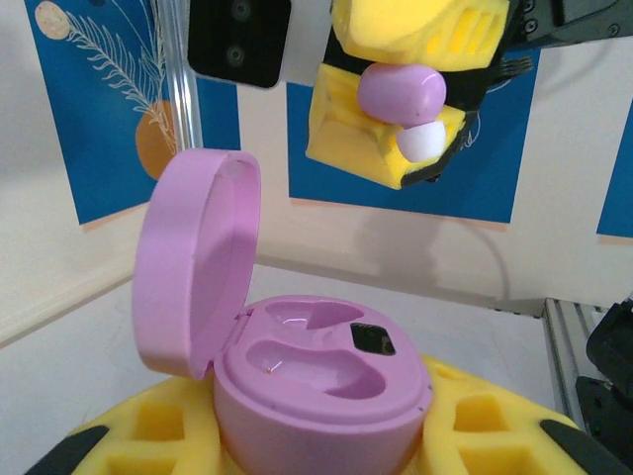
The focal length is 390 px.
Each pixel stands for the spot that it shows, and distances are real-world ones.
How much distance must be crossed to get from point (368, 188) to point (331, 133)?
64.0 cm

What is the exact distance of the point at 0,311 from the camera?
55.9 cm

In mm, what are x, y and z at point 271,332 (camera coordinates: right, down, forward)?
(-9, 19, 78)

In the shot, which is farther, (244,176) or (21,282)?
(21,282)

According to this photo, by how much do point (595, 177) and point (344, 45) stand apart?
0.645 metres

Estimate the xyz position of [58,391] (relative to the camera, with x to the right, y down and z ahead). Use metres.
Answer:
(-0.314, 0.187, 0.467)

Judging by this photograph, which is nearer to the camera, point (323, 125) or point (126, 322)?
point (323, 125)

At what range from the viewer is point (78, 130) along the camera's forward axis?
63.2 centimetres

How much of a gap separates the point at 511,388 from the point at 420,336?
13.7cm

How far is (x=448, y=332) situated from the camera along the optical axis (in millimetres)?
580

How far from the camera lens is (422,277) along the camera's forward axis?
750 mm

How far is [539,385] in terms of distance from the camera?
0.473m

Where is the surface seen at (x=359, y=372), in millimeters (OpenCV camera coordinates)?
(8, 25, 70)

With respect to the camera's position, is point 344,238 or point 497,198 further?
point 344,238

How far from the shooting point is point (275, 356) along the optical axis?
74 mm

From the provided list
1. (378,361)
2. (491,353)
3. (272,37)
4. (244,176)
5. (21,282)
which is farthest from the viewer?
(21,282)

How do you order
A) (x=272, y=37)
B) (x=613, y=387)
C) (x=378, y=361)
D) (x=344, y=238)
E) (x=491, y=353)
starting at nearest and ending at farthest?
(x=378, y=361), (x=272, y=37), (x=613, y=387), (x=491, y=353), (x=344, y=238)

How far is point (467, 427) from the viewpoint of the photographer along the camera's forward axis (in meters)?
0.069

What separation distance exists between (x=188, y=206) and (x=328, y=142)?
2.34 inches

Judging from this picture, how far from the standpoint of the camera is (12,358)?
0.525 metres

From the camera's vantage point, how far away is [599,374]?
0.487m

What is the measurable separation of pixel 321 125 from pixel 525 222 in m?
0.640
